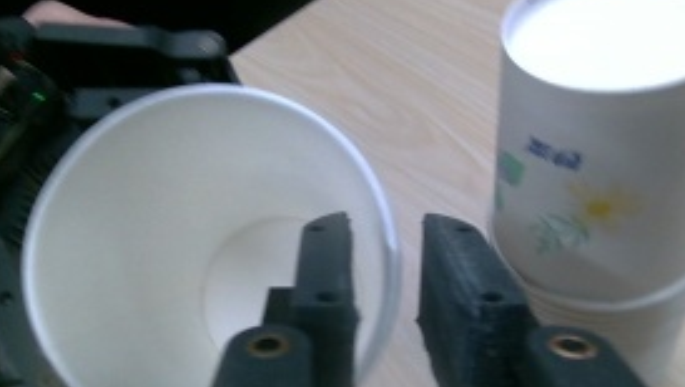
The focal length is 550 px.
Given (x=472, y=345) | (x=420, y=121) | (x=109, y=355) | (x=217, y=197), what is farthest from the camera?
(x=420, y=121)

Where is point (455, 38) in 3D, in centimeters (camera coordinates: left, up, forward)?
(-8.9, 12.1, 43.9)

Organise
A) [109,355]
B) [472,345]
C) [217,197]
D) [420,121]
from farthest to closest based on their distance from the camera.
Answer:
1. [420,121]
2. [217,197]
3. [109,355]
4. [472,345]

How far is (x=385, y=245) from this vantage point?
0.305 feet

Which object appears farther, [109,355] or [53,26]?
[53,26]

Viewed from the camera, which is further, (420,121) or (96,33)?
(420,121)

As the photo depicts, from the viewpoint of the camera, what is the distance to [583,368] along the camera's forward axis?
65mm

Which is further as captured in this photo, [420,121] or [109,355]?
[420,121]

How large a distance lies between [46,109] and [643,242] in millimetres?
164

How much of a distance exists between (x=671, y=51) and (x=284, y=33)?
0.436 meters

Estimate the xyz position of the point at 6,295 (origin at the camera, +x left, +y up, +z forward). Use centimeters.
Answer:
(8.3, -2.5, 13.2)

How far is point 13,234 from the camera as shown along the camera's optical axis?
0.138 m

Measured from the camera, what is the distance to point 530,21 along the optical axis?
142 millimetres

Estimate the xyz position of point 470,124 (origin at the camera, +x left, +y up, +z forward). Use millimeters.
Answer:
(-87, 46, 375)

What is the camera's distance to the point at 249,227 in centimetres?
15.8

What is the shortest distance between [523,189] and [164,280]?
102 millimetres

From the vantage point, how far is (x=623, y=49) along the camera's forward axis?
4.95 inches

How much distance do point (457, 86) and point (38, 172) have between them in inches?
12.38

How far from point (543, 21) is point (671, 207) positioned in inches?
2.27

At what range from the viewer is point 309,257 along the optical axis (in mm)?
87

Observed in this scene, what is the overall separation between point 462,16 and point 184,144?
0.382 meters

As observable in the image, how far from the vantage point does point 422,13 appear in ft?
1.554

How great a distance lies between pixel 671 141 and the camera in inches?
4.93
